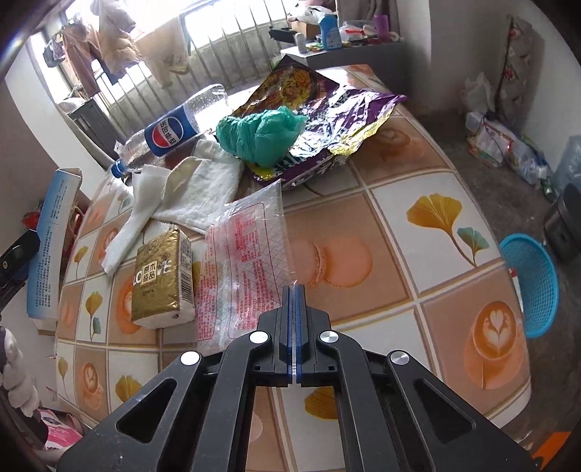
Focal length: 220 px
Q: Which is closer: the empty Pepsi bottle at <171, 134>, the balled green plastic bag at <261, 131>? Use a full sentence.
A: In the depth comparison of the empty Pepsi bottle at <171, 134> and the balled green plastic bag at <261, 131>, the closer one is the balled green plastic bag.
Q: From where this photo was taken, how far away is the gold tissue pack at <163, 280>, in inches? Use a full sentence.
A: The depth of the gold tissue pack at <163, 280> is 5.3 inches.
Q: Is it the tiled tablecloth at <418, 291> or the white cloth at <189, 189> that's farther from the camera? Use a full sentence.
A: Out of the tiled tablecloth at <418, 291> and the white cloth at <189, 189>, the one further from the camera is the white cloth.
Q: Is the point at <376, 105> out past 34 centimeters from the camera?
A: no
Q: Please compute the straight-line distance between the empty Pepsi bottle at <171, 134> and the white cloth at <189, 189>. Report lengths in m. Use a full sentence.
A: The empty Pepsi bottle at <171, 134> and the white cloth at <189, 189> sit about 0.134 meters from each other.
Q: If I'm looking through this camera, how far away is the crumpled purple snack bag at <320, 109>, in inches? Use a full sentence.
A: Relative to the camera, the crumpled purple snack bag at <320, 109> sits at a depth of 9.2 inches.
